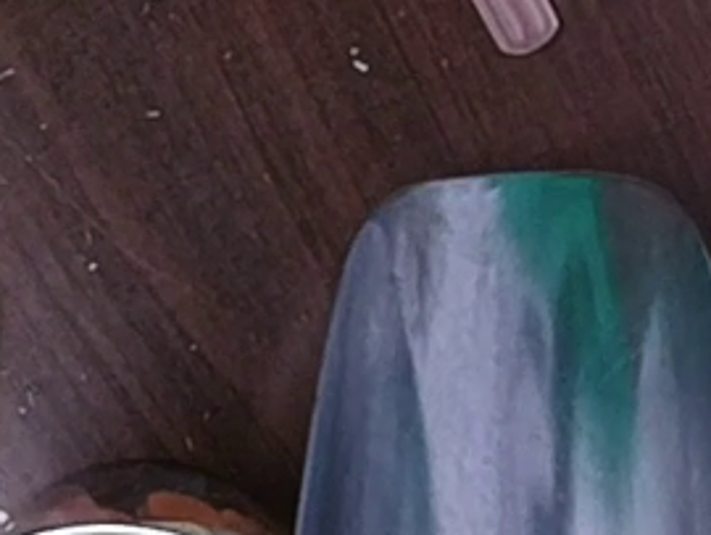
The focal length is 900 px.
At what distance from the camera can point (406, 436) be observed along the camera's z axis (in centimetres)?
11.7

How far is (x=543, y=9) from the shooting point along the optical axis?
0.20m

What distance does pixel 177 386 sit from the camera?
0.611 feet

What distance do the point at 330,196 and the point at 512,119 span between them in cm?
4.4

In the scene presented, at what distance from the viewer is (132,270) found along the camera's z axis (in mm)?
185

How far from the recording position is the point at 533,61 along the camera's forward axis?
0.20 meters

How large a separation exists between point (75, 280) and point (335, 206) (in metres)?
0.06

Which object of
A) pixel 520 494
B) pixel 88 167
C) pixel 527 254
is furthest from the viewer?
pixel 88 167

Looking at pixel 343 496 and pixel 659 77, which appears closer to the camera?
pixel 343 496

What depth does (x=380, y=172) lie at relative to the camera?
7.55 inches

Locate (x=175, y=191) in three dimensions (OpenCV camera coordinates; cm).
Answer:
(-3.8, -1.6, 18.6)

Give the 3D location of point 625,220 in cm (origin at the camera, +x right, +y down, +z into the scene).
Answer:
(4.3, -0.8, 13.8)

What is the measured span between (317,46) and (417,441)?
10.4cm

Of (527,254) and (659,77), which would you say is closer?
(527,254)

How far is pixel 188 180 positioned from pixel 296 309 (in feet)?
0.12

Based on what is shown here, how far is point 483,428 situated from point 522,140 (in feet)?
0.31

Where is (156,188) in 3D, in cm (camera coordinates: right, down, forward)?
(-4.2, -1.7, 18.6)

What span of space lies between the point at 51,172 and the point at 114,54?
2.8 cm

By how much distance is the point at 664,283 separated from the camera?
0.13m

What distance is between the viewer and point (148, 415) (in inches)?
7.29

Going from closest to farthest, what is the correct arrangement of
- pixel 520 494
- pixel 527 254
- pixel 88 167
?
pixel 520 494
pixel 527 254
pixel 88 167

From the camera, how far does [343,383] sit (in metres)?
0.12
